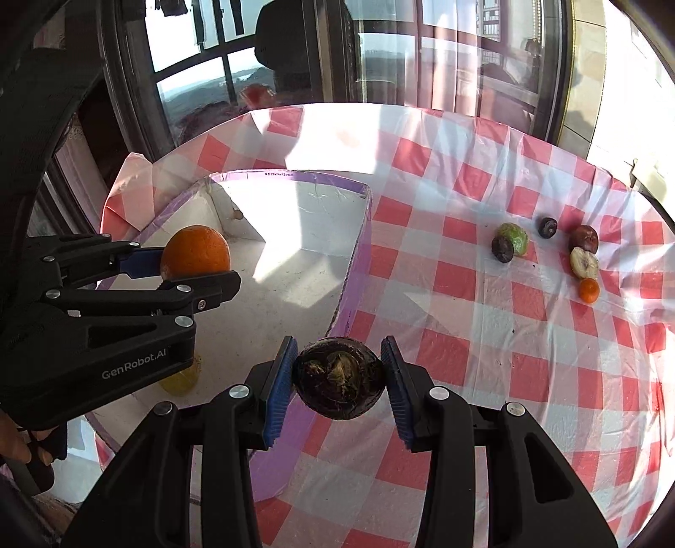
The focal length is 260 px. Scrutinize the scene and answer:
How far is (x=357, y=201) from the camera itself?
274mm

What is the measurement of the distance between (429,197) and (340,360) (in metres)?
0.388

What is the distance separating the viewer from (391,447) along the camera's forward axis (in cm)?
19.9

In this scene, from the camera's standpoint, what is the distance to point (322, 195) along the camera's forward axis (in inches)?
11.65

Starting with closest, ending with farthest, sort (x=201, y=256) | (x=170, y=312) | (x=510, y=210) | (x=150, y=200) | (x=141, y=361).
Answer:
(x=141, y=361) < (x=170, y=312) < (x=201, y=256) < (x=150, y=200) < (x=510, y=210)

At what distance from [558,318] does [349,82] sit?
0.521m

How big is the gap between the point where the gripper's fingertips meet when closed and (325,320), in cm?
16.4

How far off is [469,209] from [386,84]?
39.7 cm

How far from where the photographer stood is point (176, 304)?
91 millimetres

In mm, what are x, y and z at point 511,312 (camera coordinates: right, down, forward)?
(219, 41, 277)

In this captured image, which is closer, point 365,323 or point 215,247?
point 215,247

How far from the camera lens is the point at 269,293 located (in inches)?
12.72

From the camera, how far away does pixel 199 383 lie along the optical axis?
0.247 m

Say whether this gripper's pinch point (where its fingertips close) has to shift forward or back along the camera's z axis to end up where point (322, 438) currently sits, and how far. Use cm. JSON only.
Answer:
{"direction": "forward", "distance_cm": 8.1}

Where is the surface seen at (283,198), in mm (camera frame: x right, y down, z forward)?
(-72, -106, 320)

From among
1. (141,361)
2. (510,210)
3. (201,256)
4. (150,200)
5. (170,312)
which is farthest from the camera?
(510,210)

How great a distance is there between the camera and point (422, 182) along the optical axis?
1.330 feet

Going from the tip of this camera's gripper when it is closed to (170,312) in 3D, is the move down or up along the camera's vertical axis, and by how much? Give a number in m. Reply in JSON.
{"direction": "up", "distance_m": 0.023}

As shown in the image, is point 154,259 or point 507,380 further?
point 507,380

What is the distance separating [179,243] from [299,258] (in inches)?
9.22

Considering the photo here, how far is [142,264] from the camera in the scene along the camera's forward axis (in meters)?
0.125

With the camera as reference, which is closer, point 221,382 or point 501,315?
point 221,382

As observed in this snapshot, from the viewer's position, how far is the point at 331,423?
0.717ft

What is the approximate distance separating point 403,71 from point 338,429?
0.707 m

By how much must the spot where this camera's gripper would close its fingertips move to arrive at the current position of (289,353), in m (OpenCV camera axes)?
(-0.022, -0.005, -0.022)

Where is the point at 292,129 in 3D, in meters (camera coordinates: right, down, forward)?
(-0.080, -0.259, 0.389)

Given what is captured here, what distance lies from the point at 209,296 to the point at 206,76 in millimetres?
2492
